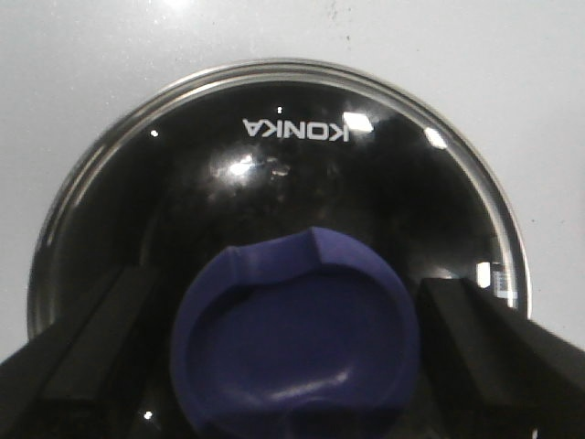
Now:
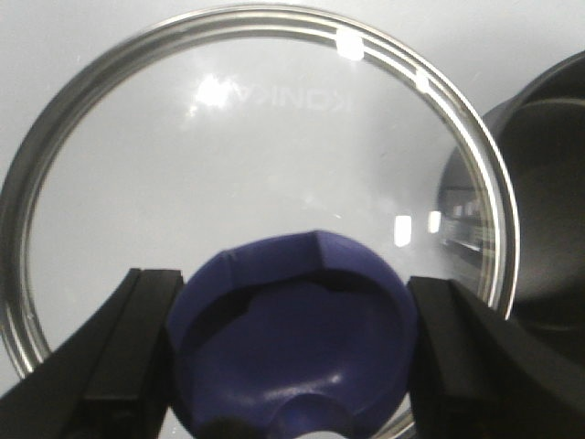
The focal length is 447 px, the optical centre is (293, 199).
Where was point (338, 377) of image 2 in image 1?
moved
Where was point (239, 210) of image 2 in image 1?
out of view
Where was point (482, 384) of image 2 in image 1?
on the gripper
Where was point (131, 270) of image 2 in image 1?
on the gripper
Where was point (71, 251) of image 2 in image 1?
out of view
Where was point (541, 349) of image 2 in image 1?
on the gripper
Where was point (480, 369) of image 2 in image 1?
on the gripper
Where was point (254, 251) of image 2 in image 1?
on the gripper
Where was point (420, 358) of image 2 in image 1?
on the gripper
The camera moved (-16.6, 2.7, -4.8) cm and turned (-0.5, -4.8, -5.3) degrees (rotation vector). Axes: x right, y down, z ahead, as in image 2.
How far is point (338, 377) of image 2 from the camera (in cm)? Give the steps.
Match in image 1: it moved, so can't triangulate
Depth by eye ≈ 9.3 cm
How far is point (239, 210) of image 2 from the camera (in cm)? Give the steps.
Match in image 1: out of view, so can't triangulate
Depth by eye ≈ 30.3 cm
